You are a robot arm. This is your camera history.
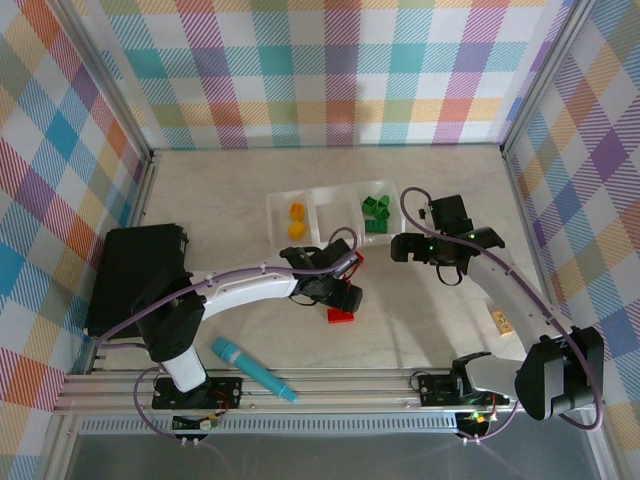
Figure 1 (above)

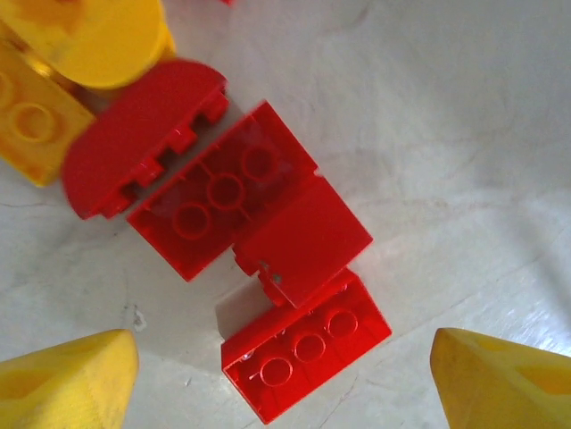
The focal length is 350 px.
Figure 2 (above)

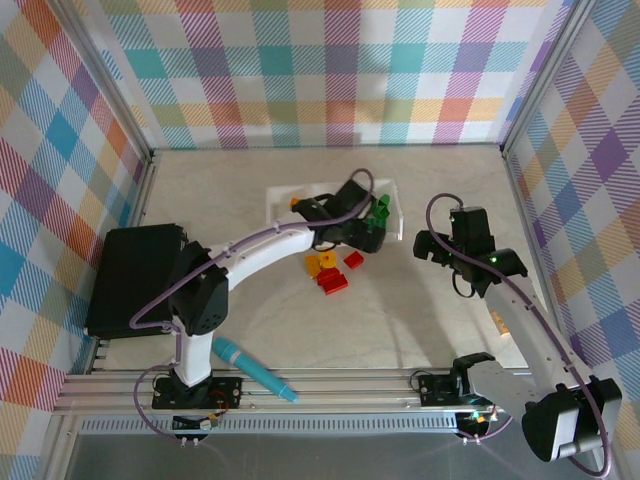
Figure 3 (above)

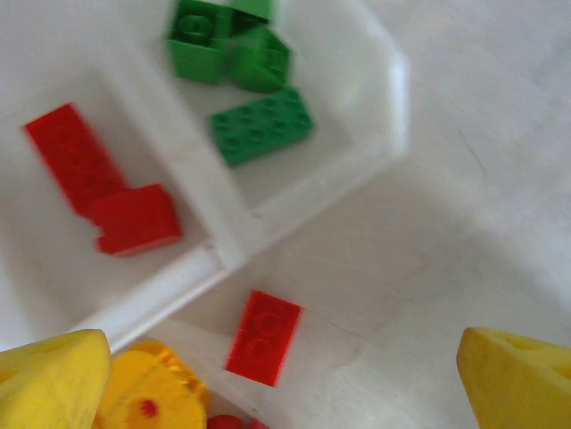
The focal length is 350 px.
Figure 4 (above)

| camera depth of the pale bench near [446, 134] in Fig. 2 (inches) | 6 |
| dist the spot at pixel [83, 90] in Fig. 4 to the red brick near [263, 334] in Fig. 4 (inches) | 8 |
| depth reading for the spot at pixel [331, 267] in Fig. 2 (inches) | 5 |
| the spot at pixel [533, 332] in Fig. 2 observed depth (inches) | 7 |
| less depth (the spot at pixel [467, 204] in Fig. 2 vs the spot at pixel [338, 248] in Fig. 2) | spot at pixel [338, 248] in Fig. 2 |
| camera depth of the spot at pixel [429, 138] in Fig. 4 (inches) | 10 |
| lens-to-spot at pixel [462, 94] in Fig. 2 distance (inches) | 6 |
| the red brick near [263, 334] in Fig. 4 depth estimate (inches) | 8 |
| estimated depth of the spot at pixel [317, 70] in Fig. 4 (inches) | 10 |
